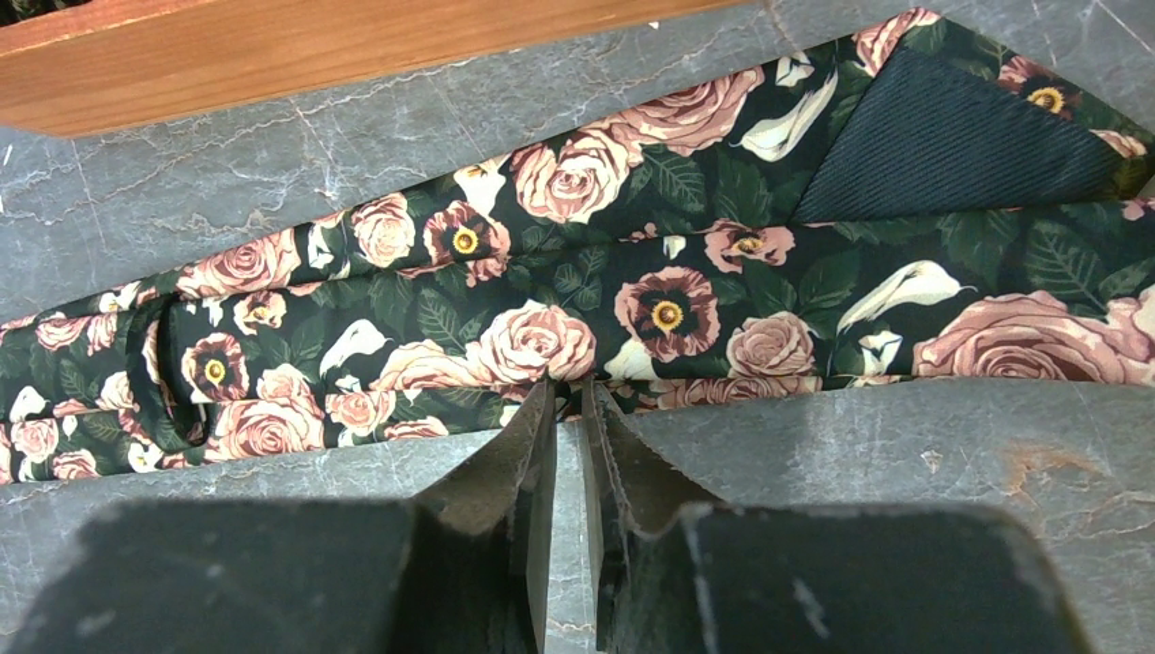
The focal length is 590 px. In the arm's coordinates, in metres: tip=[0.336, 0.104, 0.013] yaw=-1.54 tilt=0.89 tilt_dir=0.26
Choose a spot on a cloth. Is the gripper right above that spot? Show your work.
Cloth: pixel (856, 218)
Where the gripper would land: (568, 395)
Error right in the picture ≈ 0.066 m
Error up in the picture ≈ 0.042 m
Picture right, in the arm's axes = (cos(yaw), sin(yaw)) = (cos(-1.54), sin(-1.54)) = (0.031, -1.000)
Picture up, in the arm's axes = (-sin(yaw), cos(yaw)) = (1.000, 0.031)
Move = error right * picture right + error up * picture up = 0.066 * (0.031, -1.000) + 0.042 * (1.000, 0.031) = (0.044, -0.065) m
Goal = tip + move = (0.336, 0.104) + (0.044, -0.065) = (0.380, 0.039) m
Distance to move = sqrt(0.044^2 + (-0.065)^2) = 0.078 m
Lined up (within 0.02 m)? 0.078 >= 0.02, so no
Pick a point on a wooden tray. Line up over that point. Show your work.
Wooden tray: pixel (113, 64)
Where the gripper would land: (568, 395)
Error right in the picture ≈ -0.112 m
Error up in the picture ≈ 0.084 m
Picture right, in the arm's axes = (cos(yaw), sin(yaw)) = (cos(-1.54), sin(-1.54)) = (0.031, -1.000)
Picture up, in the arm's axes = (-sin(yaw), cos(yaw)) = (1.000, 0.031)
Move = error right * picture right + error up * picture up = -0.112 * (0.031, -1.000) + 0.084 * (1.000, 0.031) = (0.081, 0.115) m
Goal = tip + move = (0.336, 0.104) + (0.081, 0.115) = (0.417, 0.219) m
Distance to move = sqrt(0.081^2 + 0.115^2) = 0.141 m
Lined up to begin with (within 0.02 m)? 0.141 >= 0.02, so no
